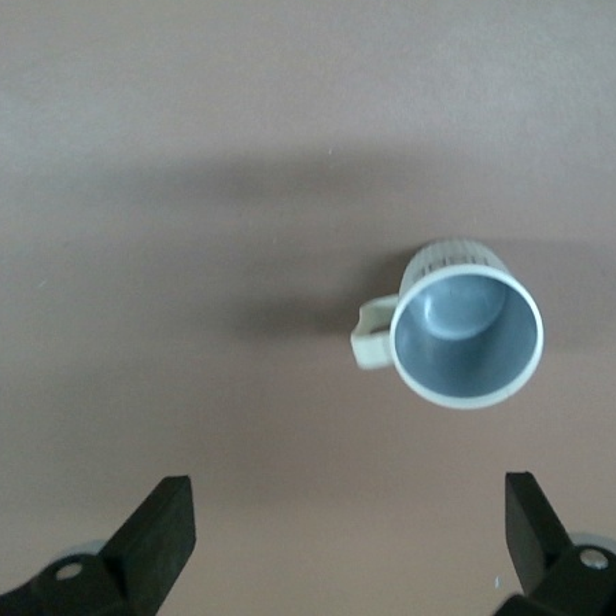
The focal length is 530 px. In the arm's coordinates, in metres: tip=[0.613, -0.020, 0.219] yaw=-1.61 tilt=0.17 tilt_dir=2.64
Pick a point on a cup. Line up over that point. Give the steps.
Cup: pixel (460, 331)
Going straight down, the gripper lands at: (391, 288)
Offset right in the picture ≈ 0.049 m
Offset up in the picture ≈ -0.031 m
Picture right, in the arm's axes = (cos(yaw), sin(yaw)) = (cos(-1.61), sin(-1.61)) = (-0.039, -0.999)
Picture up, in the arm's axes = (-sin(yaw), cos(yaw)) = (0.999, -0.039)
Move = offset right * picture right + offset up * picture up = 0.049 * (-0.039, -0.999) + (-0.031) * (0.999, -0.039) = (-0.033, -0.048) m
Goal = tip + move = (0.613, -0.020) + (-0.033, -0.048) = (0.580, -0.068) m
Distance to move = sqrt((-0.033)^2 + (-0.048)^2) = 0.058 m
Lined up to begin with (within 0.02 m)? 0.058 >= 0.02, so no
